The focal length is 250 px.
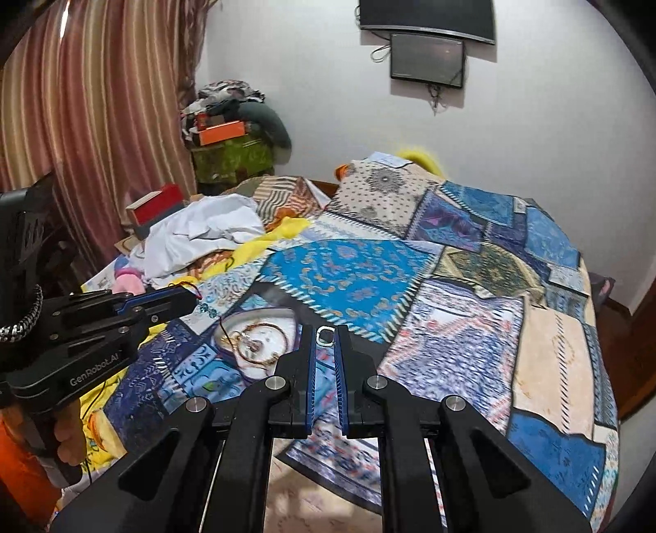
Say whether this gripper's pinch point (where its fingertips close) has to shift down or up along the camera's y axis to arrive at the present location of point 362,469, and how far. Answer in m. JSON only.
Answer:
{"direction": "down", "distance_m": 0.112}

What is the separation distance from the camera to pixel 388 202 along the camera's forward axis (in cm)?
60.6

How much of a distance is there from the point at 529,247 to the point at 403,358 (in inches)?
21.36

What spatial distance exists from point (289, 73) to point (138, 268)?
150.5cm

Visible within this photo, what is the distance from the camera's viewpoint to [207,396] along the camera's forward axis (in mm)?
233

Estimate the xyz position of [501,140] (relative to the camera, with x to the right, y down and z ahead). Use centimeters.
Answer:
(97.7, -70.3, 96.4)

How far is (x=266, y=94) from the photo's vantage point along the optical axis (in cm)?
147.1

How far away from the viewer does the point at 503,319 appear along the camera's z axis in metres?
0.246

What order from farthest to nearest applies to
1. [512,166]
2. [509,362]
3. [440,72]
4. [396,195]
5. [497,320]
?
[512,166] → [440,72] → [396,195] → [497,320] → [509,362]

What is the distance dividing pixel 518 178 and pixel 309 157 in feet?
4.492

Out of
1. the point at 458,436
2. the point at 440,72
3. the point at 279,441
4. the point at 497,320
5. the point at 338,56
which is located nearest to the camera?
the point at 458,436

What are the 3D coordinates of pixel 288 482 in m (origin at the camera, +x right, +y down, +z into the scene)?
(-0.023, 0.156, 0.138)

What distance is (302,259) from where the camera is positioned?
0.388 meters

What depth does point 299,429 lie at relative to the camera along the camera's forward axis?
65 mm

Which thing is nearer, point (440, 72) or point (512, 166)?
point (440, 72)

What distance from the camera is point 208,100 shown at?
1.341 metres

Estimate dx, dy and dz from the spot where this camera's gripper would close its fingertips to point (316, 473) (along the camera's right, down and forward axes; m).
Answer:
(-0.004, 0.111, 0.013)

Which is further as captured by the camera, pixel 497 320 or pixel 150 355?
pixel 150 355

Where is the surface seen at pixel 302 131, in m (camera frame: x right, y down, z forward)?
(-0.119, -0.956, 1.553)

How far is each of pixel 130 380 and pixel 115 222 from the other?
5.069 feet

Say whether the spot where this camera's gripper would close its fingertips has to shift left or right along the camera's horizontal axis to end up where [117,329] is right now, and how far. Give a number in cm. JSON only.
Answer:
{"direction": "left", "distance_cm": 10.9}

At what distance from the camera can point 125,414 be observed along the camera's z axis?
0.206 m

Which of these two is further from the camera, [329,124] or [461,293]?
[329,124]

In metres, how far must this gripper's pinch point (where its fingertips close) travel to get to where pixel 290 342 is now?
0.149

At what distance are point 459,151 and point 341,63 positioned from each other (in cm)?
86.2

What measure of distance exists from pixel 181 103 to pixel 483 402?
7.632 feet

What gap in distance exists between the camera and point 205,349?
0.291m
